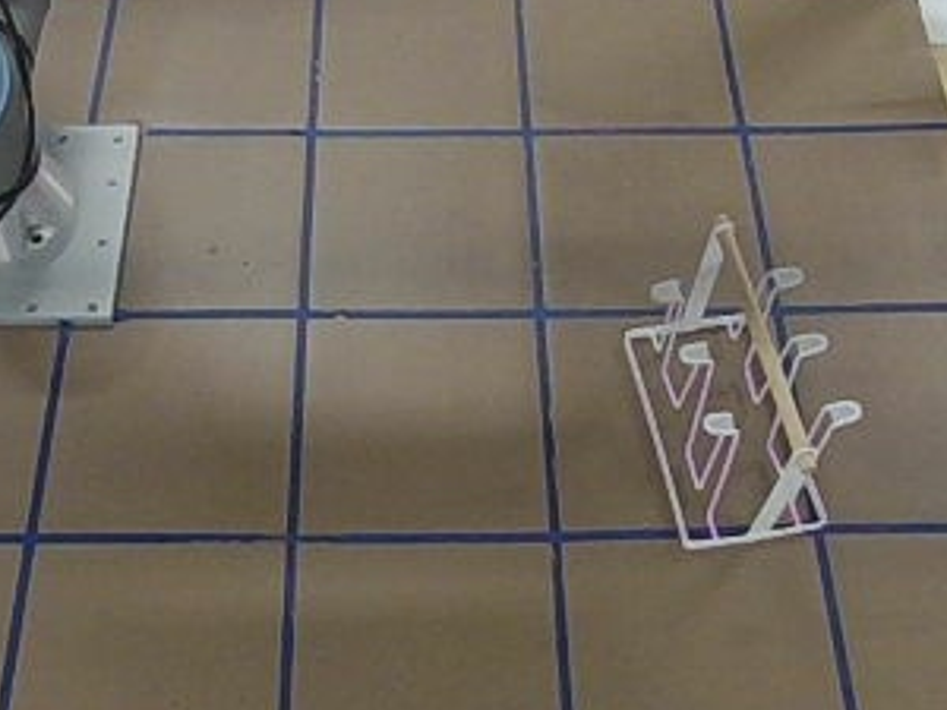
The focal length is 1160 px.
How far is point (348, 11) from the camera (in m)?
1.393
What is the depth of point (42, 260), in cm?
119.3
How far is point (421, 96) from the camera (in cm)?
132.2
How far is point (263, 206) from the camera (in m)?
1.252
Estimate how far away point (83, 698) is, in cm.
99.3
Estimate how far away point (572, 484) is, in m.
1.086
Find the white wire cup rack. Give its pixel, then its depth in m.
(718, 367), 1.145 m
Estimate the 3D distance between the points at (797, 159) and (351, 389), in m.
0.560
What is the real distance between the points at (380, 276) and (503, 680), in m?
0.434
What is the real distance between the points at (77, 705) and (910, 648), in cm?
72.0
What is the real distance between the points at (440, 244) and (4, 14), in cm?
47.7
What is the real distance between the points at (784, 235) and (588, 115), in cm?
25.6
